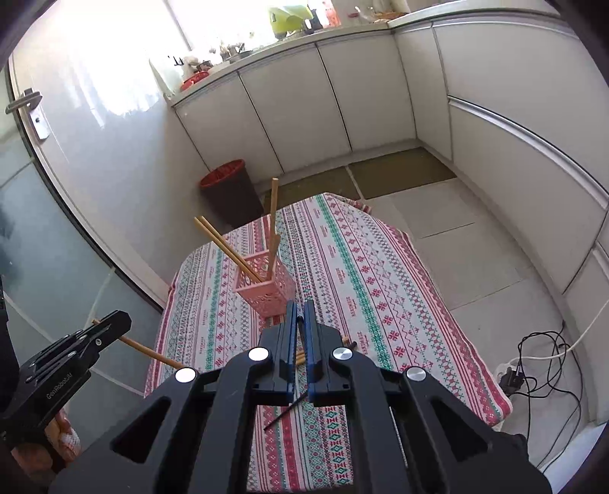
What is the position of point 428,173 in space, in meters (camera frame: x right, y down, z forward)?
(0.621, -0.380, 0.980)

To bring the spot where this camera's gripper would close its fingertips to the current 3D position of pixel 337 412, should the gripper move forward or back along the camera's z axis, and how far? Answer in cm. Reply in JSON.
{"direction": "forward", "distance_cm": 13.7}

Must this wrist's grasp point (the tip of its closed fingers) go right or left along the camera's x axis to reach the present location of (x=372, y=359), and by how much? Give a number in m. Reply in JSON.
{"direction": "right", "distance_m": 0.104}

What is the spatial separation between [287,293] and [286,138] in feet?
3.25

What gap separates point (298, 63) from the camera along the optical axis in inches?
33.21

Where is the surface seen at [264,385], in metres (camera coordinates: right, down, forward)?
(-0.012, 0.043, 0.065)

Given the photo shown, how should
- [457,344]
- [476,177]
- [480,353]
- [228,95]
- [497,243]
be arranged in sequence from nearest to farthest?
[457,344] → [480,353] → [497,243] → [476,177] → [228,95]

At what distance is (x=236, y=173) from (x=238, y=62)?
57.0 cm

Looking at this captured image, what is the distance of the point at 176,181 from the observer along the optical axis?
91.8 cm

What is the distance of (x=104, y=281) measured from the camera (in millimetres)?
412

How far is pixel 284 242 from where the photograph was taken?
0.56 metres

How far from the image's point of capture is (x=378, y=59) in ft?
2.65

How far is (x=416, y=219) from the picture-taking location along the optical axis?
0.81 meters

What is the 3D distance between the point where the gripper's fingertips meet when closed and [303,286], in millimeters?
323

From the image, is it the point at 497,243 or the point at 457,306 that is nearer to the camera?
the point at 457,306

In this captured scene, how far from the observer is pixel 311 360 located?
74mm

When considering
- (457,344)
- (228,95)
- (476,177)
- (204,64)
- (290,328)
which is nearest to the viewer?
(290,328)

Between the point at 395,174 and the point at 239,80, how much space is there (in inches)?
35.64

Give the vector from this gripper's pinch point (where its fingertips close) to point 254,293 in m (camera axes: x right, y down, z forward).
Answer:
(-0.075, 0.032, 0.240)

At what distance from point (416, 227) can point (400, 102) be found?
28.51 inches

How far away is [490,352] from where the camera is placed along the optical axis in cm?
40.5

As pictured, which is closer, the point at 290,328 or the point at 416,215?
the point at 290,328

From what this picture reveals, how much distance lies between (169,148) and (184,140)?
15.9 centimetres

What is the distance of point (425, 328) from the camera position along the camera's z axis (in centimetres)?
30.4

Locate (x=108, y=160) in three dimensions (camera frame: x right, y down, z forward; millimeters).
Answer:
(-637, -301, 538)

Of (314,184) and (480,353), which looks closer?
(480,353)

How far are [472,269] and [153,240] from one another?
3.513 feet
